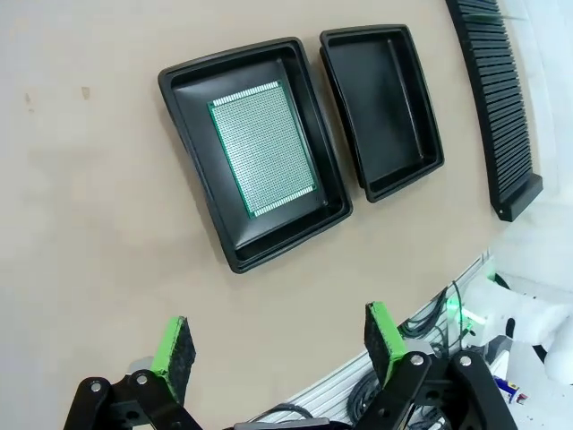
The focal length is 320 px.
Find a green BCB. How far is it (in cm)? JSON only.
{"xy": [261, 148], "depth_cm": 30.7}
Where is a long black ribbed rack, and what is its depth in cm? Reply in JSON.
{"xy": [497, 99], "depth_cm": 45.1}
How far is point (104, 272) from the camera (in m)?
0.259
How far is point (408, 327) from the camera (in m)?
0.658
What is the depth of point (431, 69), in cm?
39.5
